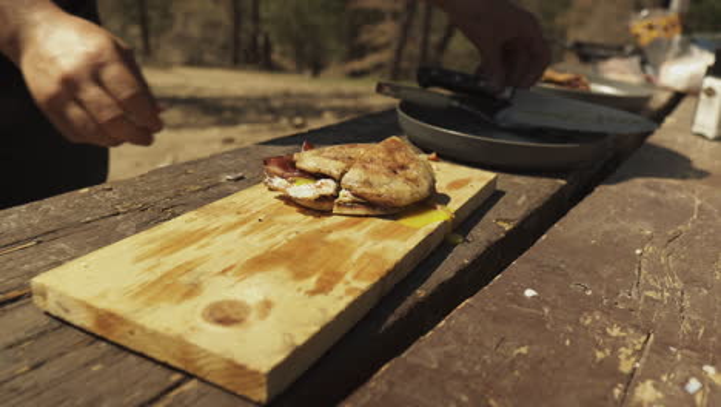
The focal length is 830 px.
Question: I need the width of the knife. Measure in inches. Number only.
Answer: 1.5

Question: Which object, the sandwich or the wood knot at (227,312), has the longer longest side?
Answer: sandwich

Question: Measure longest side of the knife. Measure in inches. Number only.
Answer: 10.6

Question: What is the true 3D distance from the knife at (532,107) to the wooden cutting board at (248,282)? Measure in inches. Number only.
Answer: 19.0

